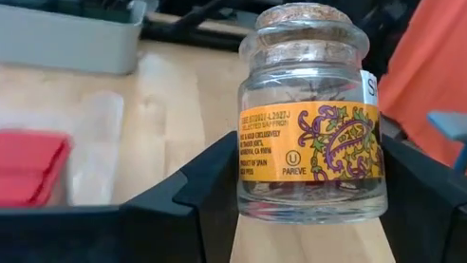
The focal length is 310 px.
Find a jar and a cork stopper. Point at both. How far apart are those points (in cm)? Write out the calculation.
Jar: at (311, 166), depth ≈ 7.6 cm
Cork stopper: at (292, 11), depth ≈ 9.1 cm
Offset in the image plane ≈ 4.2 cm
Depth offset = 9.1 - 7.6 = 1.5 cm
Distance = √(offset in the image plane² + depth offset²) = √(4.2² + 1.5²) = 4.5 cm
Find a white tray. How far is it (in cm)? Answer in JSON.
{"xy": [35, 38], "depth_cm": 39.6}
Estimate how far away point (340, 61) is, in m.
0.087
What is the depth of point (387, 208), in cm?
8.4
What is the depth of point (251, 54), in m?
0.096
